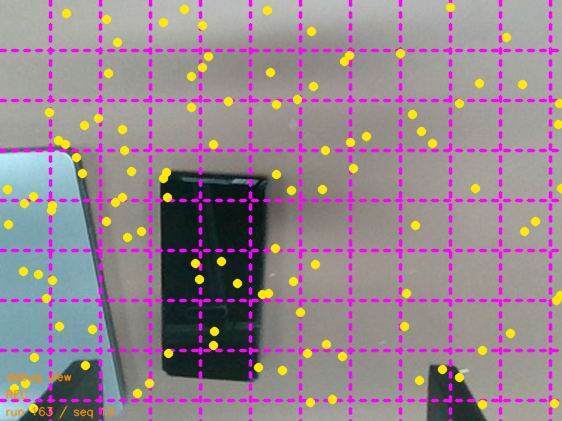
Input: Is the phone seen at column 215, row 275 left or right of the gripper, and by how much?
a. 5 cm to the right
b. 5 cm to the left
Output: b
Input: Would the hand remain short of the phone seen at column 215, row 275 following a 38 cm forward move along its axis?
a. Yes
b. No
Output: b
